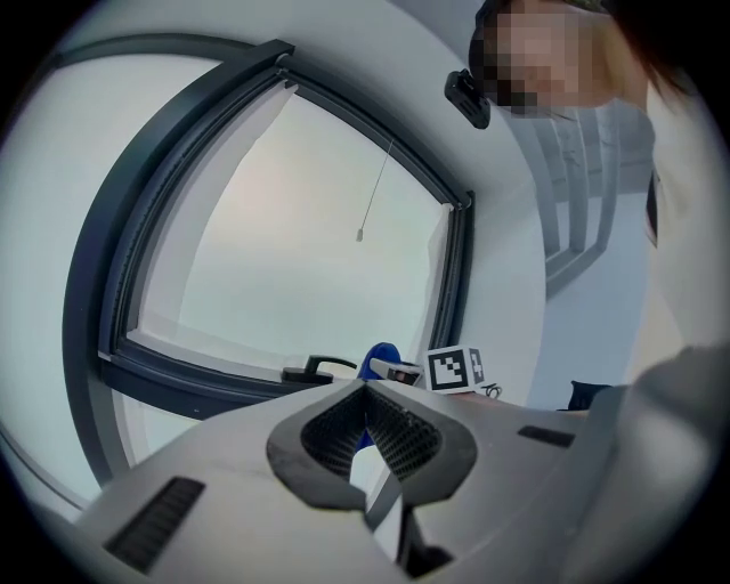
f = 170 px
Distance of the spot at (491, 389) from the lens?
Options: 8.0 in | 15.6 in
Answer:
8.0 in
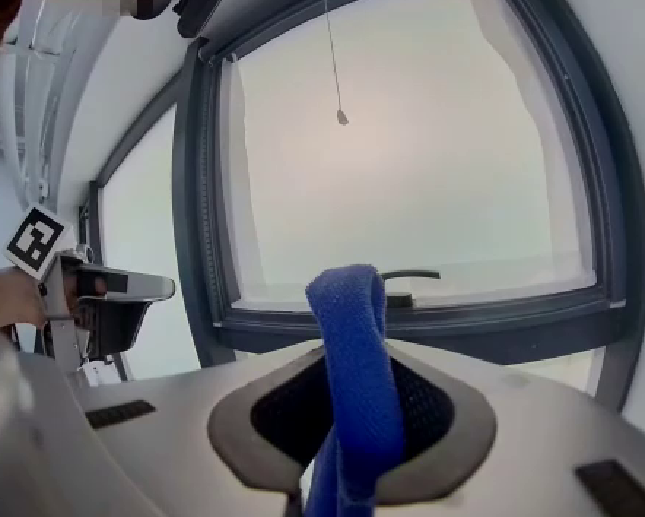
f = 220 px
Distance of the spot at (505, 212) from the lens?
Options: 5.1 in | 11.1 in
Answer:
11.1 in
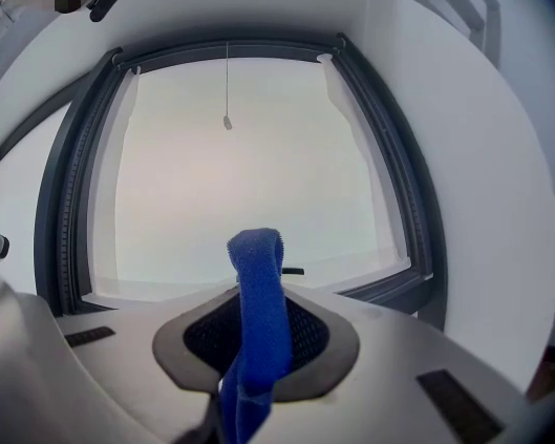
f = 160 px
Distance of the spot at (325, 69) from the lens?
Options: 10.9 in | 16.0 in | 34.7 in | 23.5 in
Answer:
16.0 in
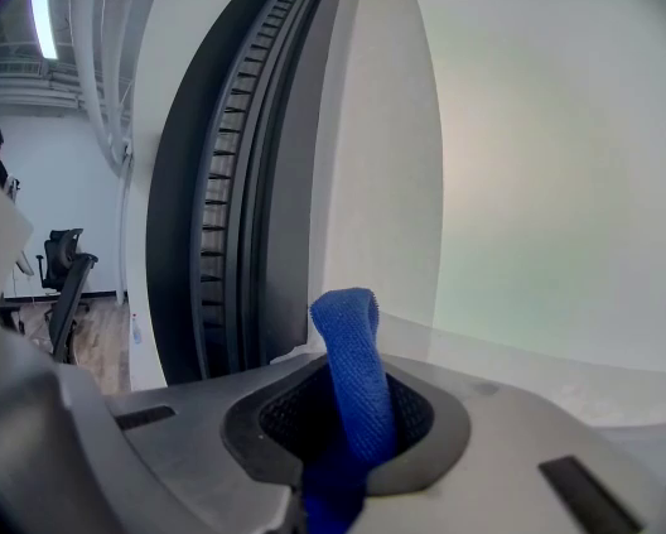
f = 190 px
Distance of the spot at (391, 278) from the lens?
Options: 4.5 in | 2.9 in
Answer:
4.5 in
